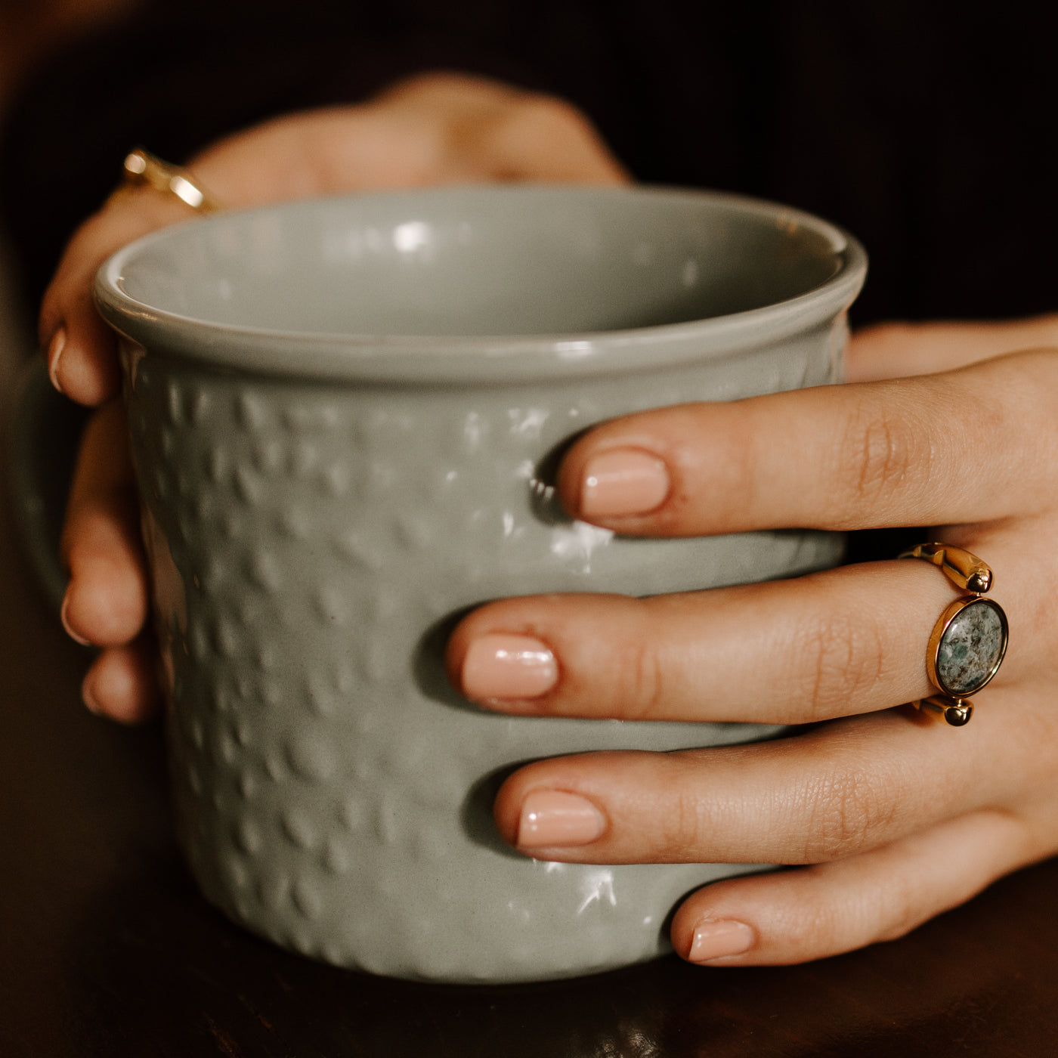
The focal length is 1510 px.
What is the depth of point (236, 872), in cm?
20.8
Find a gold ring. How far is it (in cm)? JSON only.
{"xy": [962, 635], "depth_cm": 20.9}
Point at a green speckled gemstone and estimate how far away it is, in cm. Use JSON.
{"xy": [971, 648], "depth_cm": 21.0}
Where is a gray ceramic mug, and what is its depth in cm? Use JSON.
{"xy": [420, 518], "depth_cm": 18.0}
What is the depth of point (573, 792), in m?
0.190
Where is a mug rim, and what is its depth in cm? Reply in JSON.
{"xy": [486, 348], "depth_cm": 17.1}
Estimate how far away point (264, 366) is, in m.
0.177
